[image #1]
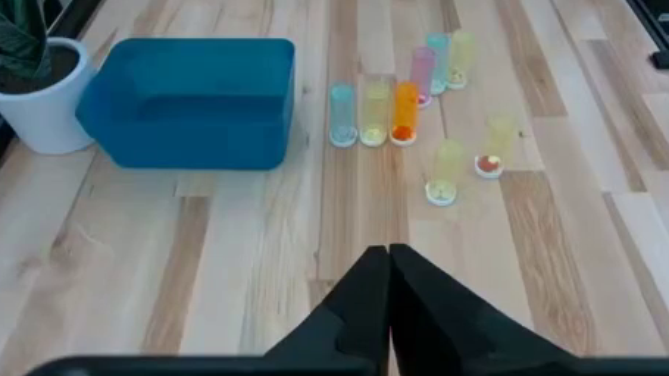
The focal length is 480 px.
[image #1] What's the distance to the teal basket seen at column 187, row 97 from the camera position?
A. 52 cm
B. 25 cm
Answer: A.
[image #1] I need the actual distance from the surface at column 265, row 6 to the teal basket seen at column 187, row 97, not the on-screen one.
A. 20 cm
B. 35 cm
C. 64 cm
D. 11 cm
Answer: A.
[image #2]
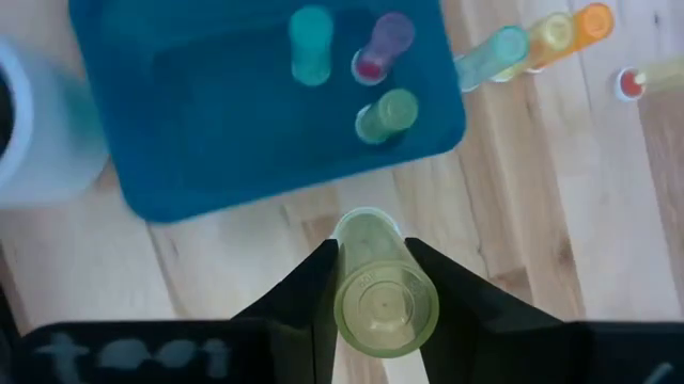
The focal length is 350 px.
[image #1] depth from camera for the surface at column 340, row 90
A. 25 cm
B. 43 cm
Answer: B.
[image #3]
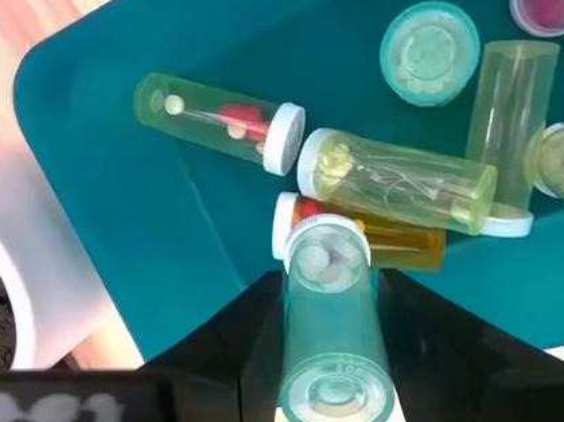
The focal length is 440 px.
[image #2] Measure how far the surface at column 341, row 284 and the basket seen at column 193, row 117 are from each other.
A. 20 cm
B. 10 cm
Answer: A.
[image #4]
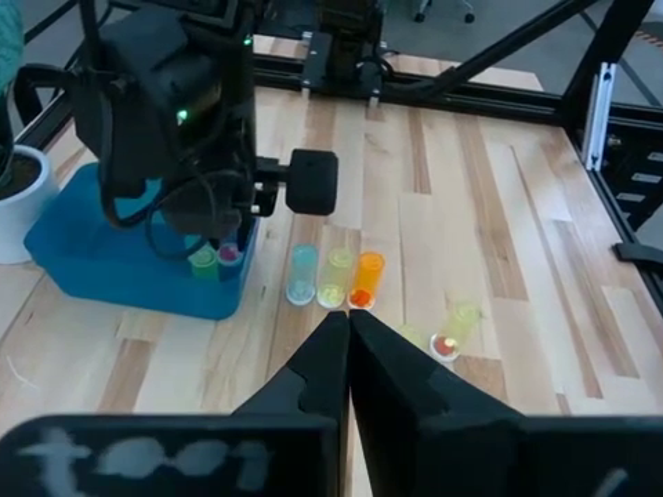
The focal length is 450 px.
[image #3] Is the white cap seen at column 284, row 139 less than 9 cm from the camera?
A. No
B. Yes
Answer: A.
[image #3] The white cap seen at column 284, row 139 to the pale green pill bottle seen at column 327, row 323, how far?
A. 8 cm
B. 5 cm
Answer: A.
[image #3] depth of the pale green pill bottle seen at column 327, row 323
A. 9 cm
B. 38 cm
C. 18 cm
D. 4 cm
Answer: A.
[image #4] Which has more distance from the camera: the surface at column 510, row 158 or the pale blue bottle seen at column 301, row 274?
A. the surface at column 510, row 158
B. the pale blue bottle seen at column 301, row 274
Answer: A.
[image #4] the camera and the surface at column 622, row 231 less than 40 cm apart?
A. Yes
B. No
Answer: B.
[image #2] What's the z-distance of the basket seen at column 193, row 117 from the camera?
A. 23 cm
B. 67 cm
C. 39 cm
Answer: A.
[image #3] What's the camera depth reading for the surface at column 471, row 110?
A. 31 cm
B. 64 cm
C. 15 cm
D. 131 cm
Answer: C.
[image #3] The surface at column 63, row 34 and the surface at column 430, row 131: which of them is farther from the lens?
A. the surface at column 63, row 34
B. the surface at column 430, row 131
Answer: B.
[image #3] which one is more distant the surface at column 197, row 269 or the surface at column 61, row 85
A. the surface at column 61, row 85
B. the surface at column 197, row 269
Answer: B.
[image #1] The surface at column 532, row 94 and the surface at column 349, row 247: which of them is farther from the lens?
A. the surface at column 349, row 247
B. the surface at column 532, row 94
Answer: B.
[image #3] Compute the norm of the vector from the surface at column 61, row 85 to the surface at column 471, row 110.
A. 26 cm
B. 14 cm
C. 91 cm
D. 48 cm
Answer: B.
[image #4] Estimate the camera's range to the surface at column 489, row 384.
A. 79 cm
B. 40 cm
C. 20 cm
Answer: B.
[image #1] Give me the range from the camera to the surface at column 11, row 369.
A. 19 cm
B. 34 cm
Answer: B.
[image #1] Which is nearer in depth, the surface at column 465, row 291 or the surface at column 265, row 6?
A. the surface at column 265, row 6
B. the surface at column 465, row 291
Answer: B.
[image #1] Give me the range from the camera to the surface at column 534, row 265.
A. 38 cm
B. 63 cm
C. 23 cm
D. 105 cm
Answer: A.
